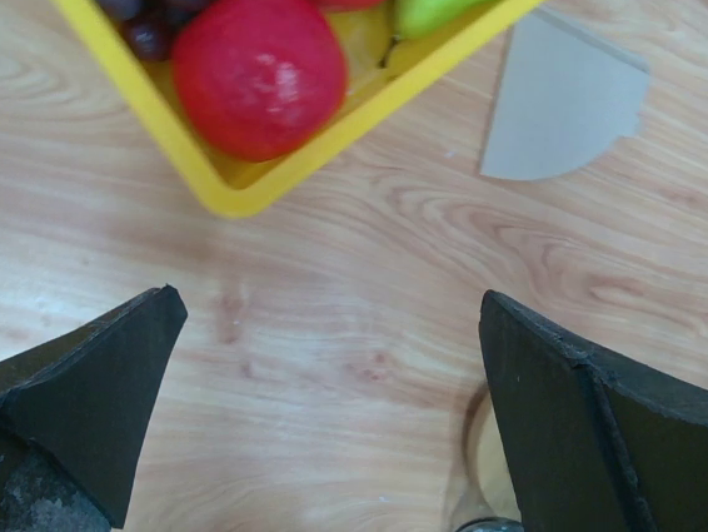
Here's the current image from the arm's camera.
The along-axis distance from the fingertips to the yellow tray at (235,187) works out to 0.090 m.
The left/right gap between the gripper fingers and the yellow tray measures 0.041 m left.
